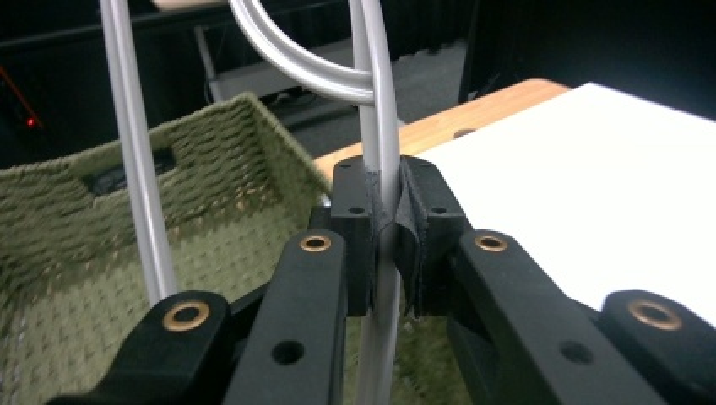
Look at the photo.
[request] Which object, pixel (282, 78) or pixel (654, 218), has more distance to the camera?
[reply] pixel (282, 78)
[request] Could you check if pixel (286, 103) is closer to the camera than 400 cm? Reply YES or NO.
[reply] YES
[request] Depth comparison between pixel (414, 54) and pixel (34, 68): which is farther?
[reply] pixel (414, 54)
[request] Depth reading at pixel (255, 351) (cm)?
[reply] around 5 cm
